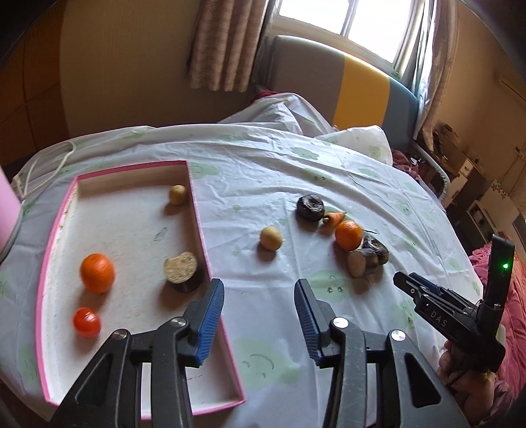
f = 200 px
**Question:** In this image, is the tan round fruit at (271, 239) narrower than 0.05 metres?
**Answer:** yes

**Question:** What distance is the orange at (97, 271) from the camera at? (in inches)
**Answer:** 5.4 inches

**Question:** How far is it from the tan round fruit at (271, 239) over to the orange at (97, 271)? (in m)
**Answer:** 0.187 metres

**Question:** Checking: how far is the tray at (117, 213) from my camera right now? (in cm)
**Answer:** 22.0 centimetres

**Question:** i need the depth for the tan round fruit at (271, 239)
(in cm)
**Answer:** 23.1 centimetres

